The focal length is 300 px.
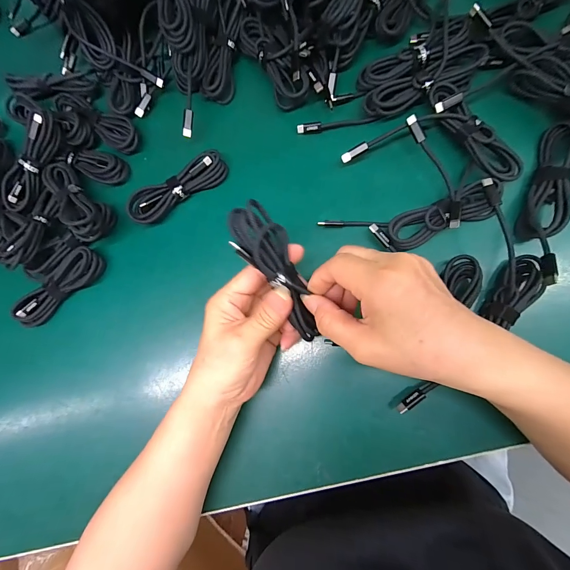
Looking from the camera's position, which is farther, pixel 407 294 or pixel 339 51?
pixel 339 51

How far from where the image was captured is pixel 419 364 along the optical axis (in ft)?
0.57

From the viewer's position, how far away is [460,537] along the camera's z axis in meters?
0.21

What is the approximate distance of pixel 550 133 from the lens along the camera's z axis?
0.936 ft

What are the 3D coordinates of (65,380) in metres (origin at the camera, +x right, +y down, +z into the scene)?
(-0.460, 0.200, 0.633)

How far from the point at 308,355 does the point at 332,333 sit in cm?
10.6

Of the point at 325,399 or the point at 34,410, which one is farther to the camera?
the point at 34,410

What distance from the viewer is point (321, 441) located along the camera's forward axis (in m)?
0.29

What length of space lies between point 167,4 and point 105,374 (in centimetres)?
68.0

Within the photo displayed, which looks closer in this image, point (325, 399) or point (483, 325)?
point (483, 325)

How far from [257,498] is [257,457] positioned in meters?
0.03

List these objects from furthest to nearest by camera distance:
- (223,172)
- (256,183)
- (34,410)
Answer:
(34,410) > (256,183) > (223,172)

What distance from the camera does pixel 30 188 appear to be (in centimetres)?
34.0

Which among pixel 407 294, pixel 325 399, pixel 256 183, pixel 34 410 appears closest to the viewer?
pixel 407 294

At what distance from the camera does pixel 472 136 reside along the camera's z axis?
283mm

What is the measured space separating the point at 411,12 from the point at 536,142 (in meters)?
0.18

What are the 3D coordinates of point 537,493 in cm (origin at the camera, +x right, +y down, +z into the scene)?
(32.6, 26.9, 39.1)

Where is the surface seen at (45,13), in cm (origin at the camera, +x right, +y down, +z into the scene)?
(-29.4, -33.4, 37.2)

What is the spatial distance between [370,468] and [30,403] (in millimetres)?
659

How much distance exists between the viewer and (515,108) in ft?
0.99

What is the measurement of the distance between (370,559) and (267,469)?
10.7 cm

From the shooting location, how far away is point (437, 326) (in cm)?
17.1

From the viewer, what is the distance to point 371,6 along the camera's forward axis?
304mm
